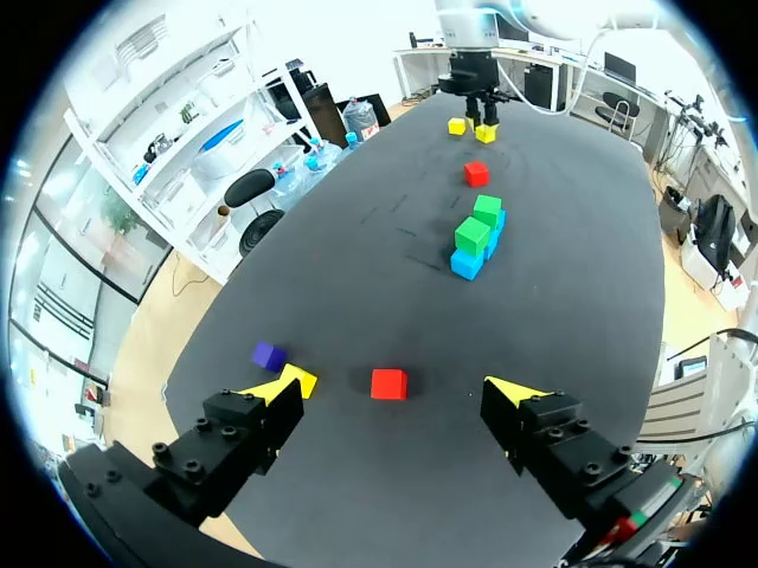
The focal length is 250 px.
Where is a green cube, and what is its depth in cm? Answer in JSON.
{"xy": [471, 233], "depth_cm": 25.8}
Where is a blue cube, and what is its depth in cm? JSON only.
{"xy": [467, 265], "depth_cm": 27.7}
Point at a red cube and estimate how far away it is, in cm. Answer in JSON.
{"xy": [387, 381], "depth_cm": 23.3}
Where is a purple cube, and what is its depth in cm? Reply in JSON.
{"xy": [267, 355], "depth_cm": 27.8}
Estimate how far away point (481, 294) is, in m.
0.28
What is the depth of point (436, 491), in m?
0.19
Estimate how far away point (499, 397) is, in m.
0.09
